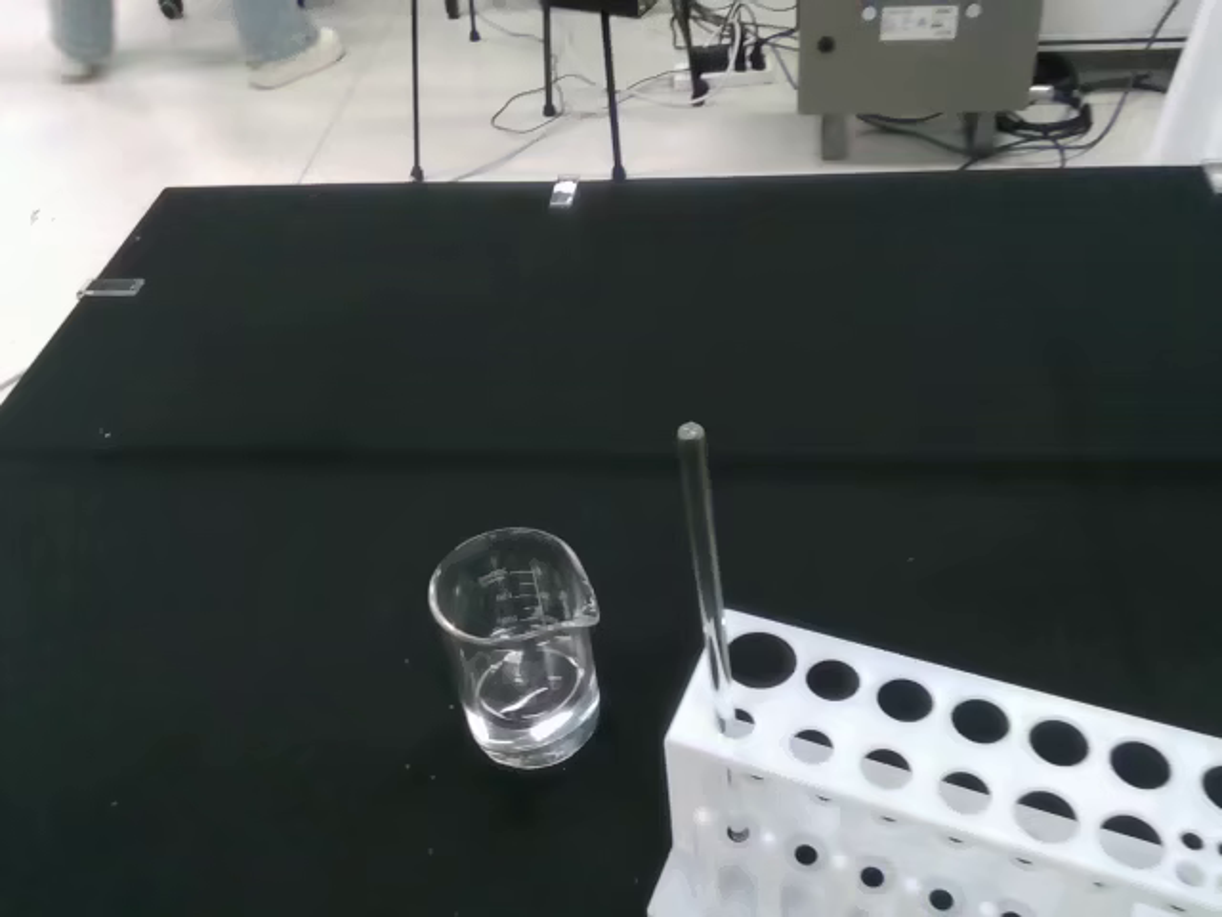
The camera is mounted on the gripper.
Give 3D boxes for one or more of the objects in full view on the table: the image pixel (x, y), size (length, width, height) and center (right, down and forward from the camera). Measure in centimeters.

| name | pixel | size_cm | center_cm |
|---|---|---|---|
| glass beaker | [516, 610] | [6.6, 6.6, 9.9] | [-4.0, 9.0, 53.8] |

